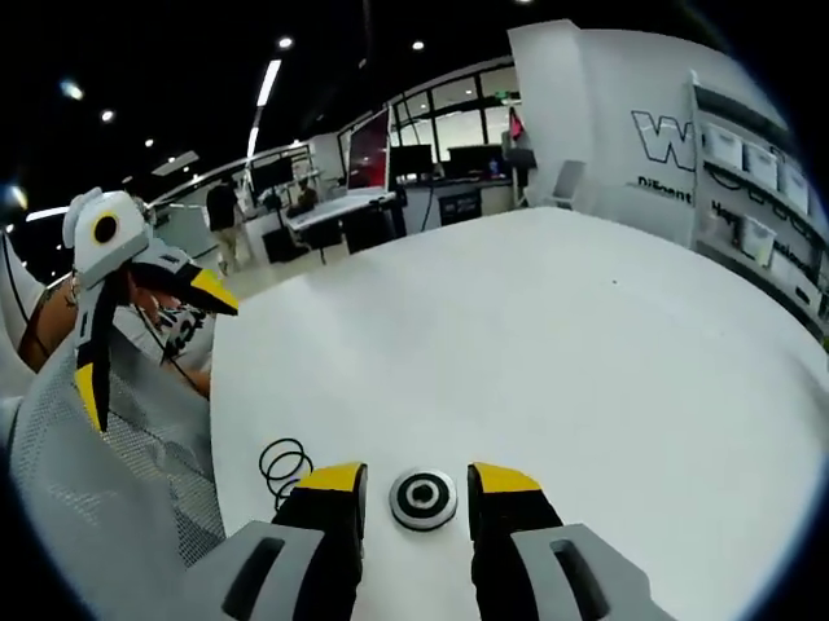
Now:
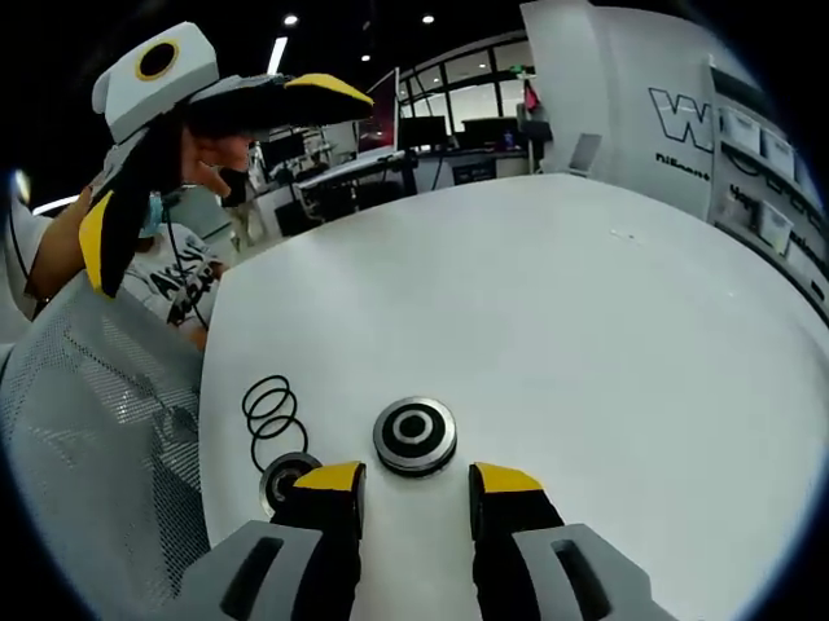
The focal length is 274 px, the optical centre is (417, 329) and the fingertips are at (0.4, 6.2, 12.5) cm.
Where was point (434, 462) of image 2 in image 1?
[441, 521]
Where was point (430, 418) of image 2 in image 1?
[437, 487]
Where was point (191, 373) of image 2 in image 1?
[198, 425]
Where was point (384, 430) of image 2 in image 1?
[398, 494]
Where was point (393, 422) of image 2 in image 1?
[406, 489]
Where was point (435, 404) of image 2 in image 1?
[441, 474]
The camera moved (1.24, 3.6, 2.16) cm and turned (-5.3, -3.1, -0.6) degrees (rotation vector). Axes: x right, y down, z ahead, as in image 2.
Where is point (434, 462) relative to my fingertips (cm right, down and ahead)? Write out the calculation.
Same point in image 1: (441, 521)
Lens distortion: too large to triangulate
Depth by eye: about 11.7 cm
Right of the camera: about 0.8 cm
Down from the camera: about 6.2 cm
Offset = (right, down, depth) - fingertips = (0.8, 6.2, 11.7) - (0.4, 6.2, 12.5) = (0.4, 0.0, -0.8) cm
If I closed now, would that point be between the fingertips? yes
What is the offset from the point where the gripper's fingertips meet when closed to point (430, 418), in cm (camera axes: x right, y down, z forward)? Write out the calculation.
Same point in image 1: (437, 487)
Lens distortion: too large to triangulate
Depth by eye: about 13.1 cm
Right of the camera = (x - centre x) * depth / focal length = (430 - 417) * 13.1 / 274 = 0.6 cm
Down from the camera = (y - centre y) * depth / focal length = (418 - 329) * 13.1 / 274 = 4.3 cm
Offset = (right, down, depth) - fingertips = (0.6, 4.3, 13.1) - (0.4, 6.2, 12.5) = (0.2, -1.9, 0.6) cm
If I closed now, would that point be between the fingertips? maybe
